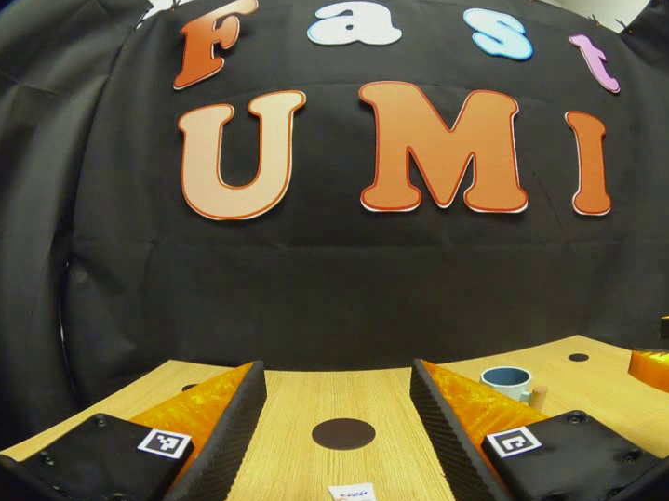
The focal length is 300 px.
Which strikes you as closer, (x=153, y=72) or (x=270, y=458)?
(x=270, y=458)

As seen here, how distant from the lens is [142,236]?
583 millimetres

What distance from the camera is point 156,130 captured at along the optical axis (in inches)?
22.29

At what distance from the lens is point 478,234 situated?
1.974 ft

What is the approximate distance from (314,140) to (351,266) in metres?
0.31

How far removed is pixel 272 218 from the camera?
592mm

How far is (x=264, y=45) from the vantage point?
0.54 m

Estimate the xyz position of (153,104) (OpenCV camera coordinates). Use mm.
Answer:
(-454, -412, 557)

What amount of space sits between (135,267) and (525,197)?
922 mm

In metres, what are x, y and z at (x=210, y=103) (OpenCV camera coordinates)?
(-0.285, -0.380, 0.561)

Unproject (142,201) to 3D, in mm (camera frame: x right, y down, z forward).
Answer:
(-446, -128, 580)

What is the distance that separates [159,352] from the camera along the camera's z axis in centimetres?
60.9

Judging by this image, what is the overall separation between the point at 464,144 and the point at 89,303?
1.00 metres

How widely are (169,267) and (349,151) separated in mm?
490

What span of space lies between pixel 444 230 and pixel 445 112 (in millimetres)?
305

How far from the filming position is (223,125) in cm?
56.9

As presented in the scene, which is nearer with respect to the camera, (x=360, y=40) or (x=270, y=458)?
(x=270, y=458)

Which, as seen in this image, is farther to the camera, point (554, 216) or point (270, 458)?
point (554, 216)

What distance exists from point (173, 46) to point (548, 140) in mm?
1014

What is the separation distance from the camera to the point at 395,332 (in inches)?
24.48

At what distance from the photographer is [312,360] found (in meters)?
0.62
